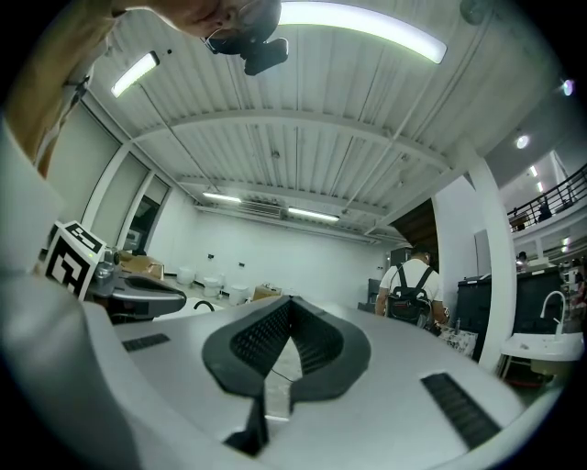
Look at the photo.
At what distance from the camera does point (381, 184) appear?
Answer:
About 2103 mm.
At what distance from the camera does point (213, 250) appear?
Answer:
About 4120 mm.
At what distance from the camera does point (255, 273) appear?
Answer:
About 3917 mm.
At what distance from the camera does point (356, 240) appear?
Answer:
About 4110 mm.
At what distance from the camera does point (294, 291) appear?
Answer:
About 3600 mm.
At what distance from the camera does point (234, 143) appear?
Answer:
About 1954 mm.
